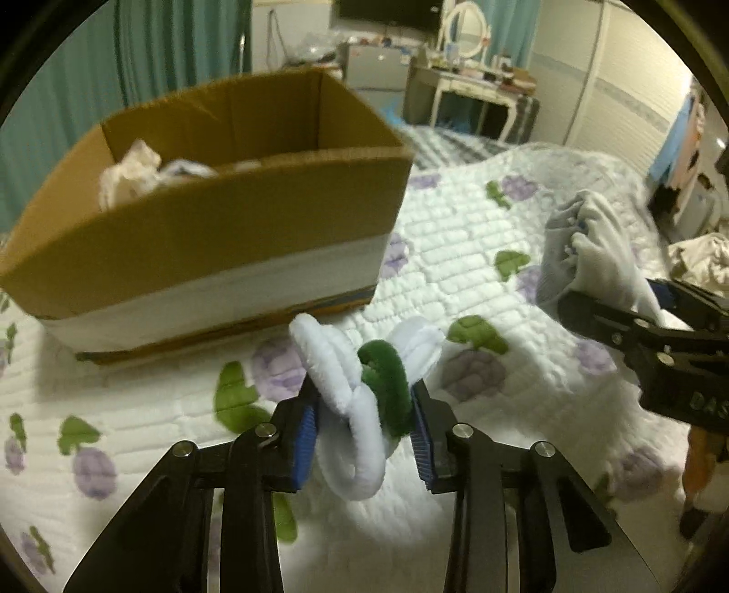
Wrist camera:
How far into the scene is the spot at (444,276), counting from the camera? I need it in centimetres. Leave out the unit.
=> 20.9
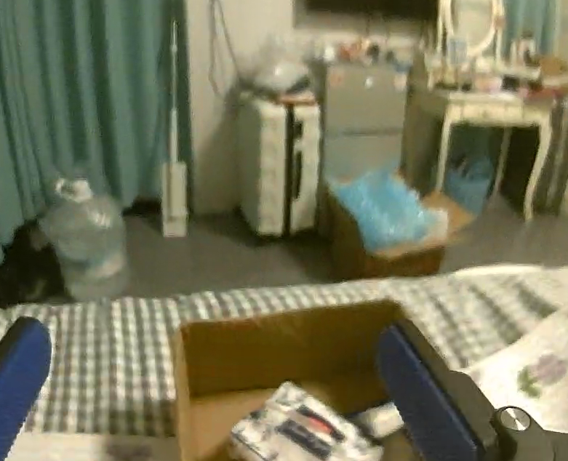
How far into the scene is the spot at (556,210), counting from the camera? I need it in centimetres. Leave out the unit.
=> 238.5
